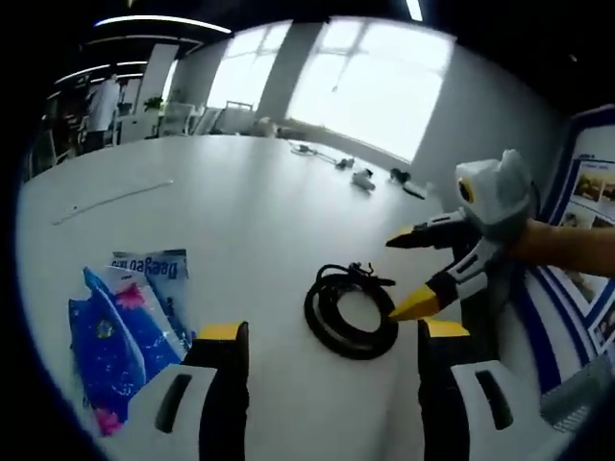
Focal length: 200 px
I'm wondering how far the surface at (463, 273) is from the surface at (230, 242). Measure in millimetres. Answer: 267 millimetres
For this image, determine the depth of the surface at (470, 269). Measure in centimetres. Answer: 15.0 centimetres
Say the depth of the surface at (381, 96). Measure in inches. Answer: 71.9 inches
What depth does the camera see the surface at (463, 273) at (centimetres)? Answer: 15.3 centimetres
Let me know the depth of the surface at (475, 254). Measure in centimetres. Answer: 15.6 centimetres
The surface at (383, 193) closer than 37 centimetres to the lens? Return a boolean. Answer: false
